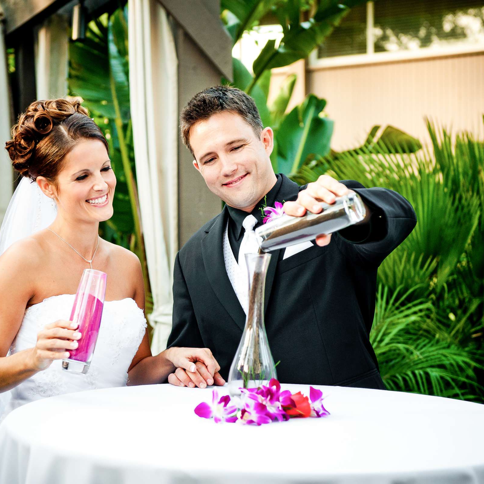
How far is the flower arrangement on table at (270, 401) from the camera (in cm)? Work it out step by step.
Endpoints: (194, 411), (322, 394)
Actual span ≈ 30.1 cm
Span in pixels = √((322 − 194)² + (411 − 394)²) = 129 px
Focal length ≈ 640 px
Depth = focal length × actual span ÷ span in pixels = 640 × 30.1 ÷ 129 = 149.3 cm
